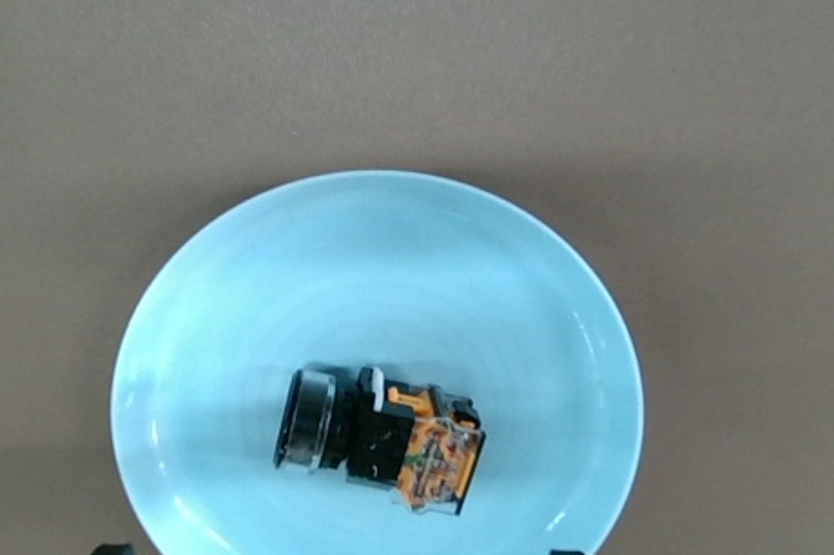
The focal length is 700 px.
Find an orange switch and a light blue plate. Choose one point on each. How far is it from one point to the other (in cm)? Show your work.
Orange switch: at (387, 439), depth ≈ 23.3 cm
Light blue plate: at (227, 345), depth ≈ 25.2 cm
Offset across the image ≈ 6.5 cm
Depth offset = 25.2 - 23.3 = 1.9 cm
Straight-line distance = sqrt(offset across the image^2 + depth offset^2) = sqrt(6.5^2 + 1.9^2) = 6.8 cm
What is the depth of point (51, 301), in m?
0.25
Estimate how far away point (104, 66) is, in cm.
22.8
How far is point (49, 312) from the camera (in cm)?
25.1
